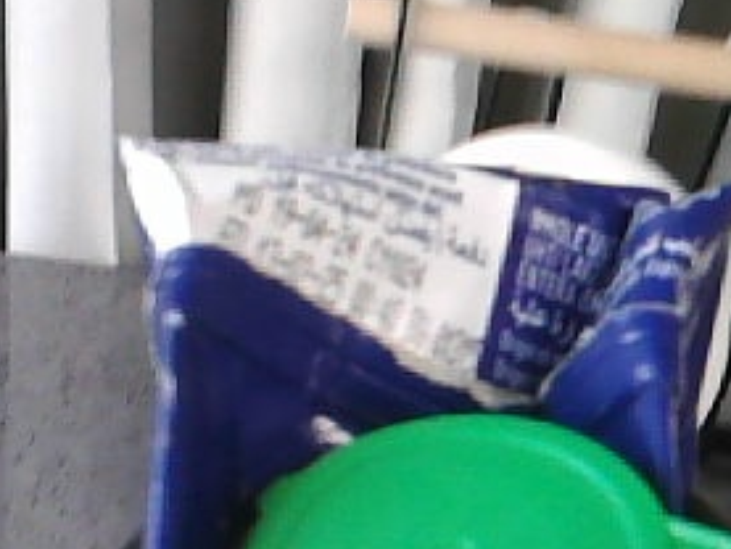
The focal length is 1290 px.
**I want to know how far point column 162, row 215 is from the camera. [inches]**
The camera is 3.8 inches from point column 162, row 215.

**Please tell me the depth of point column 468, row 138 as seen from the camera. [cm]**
Depth: 48.0 centimeters.

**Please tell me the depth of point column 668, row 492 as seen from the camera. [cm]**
Estimated at 8.7 centimeters.

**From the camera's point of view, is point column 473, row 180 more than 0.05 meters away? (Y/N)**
Y.

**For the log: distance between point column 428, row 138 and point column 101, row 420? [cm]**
Around 15.5 centimeters, point to point.

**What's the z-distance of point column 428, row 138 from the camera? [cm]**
Point column 428, row 138 sits about 47.9 centimeters away.

